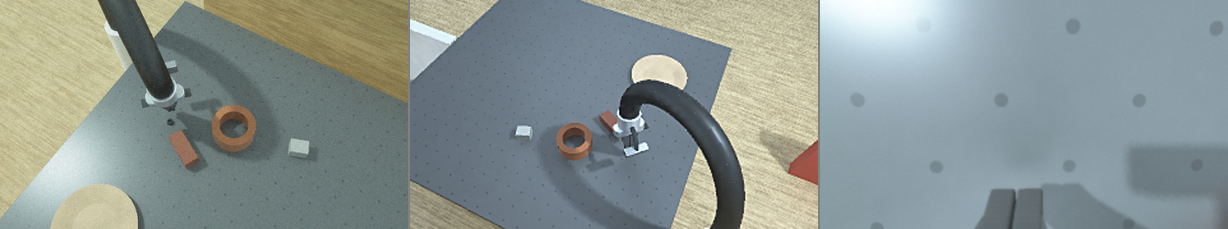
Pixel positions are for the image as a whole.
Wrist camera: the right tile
Input: What's the spatial distance between the surface at (1193, 157) and the surface at (935, 187)?
Options: 0.13 m | 0.22 m
Output: 0.13 m
Input: What's the camera's distance to the surface at (1193, 157)?
Options: 0.09 m | 0.13 m | 0.05 m | 0.06 m
Output: 0.13 m
Input: The surface at (925, 162) — depth?
Options: 0.13 m | 0.27 m | 0.54 m
Output: 0.13 m
Input: How far from the camera would you say the surface at (980, 200) is?
Options: 0.26 m | 0.13 m
Output: 0.13 m
Input: What's the depth to the surface at (977, 71)?
Options: 0.12 m | 0.21 m
Output: 0.12 m
Input: Range to the surface at (872, 116)?
Options: 0.23 m | 0.13 m | 0.07 m
Output: 0.13 m
Input: I want to know how far the surface at (935, 187) is from the camera.
Options: 0.13 m | 0.06 m
Output: 0.13 m
